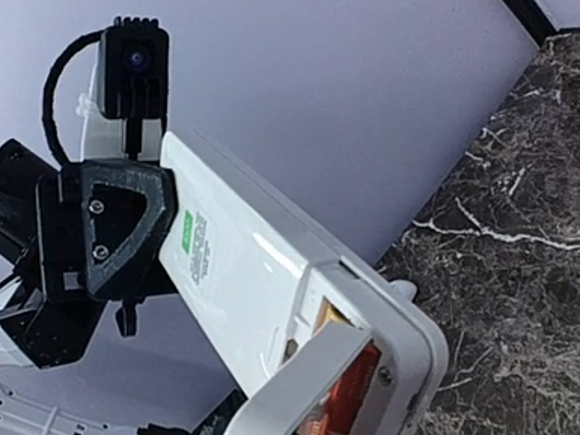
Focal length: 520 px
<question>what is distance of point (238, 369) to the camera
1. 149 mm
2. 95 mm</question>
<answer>1. 149 mm</answer>
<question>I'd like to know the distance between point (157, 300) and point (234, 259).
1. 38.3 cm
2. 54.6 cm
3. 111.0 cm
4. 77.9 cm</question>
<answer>2. 54.6 cm</answer>
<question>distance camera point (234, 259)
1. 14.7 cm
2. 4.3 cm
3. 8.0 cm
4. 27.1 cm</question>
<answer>1. 14.7 cm</answer>
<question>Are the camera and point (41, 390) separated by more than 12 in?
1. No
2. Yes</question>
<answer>2. Yes</answer>
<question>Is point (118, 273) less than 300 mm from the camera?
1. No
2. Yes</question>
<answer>2. Yes</answer>
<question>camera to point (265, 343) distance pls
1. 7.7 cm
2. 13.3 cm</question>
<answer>2. 13.3 cm</answer>
